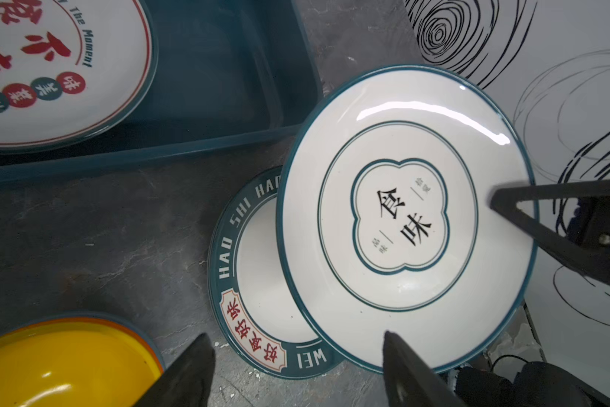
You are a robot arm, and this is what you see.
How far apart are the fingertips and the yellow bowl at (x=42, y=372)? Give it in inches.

6.1 in

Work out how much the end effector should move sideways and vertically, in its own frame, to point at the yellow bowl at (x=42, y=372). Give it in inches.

left by 5.6 in / down by 2.1 in

